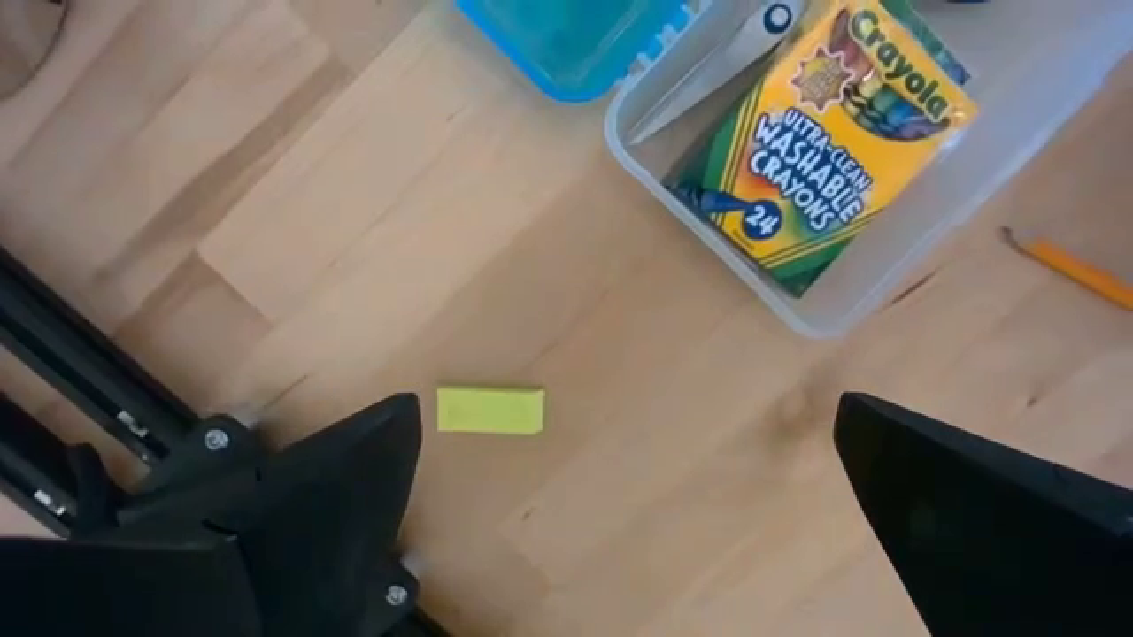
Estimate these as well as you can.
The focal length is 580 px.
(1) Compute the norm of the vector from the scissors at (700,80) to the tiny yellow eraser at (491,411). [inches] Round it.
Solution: 7 in
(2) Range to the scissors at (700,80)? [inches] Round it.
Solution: 10 in
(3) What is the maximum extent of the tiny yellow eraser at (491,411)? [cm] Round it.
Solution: 5 cm
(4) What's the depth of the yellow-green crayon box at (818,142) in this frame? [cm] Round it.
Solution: 22 cm
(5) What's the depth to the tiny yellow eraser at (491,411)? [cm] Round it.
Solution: 27 cm
